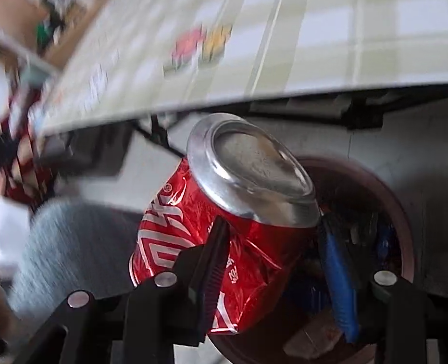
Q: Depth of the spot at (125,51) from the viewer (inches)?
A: around 14.2 in
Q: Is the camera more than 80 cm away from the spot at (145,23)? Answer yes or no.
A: no
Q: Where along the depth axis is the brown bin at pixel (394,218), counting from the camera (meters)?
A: around 0.237 m
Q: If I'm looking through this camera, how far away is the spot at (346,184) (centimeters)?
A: around 32.1 cm
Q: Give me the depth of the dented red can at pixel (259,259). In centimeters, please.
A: around 11.3 cm
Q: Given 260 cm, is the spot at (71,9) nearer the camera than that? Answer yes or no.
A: yes
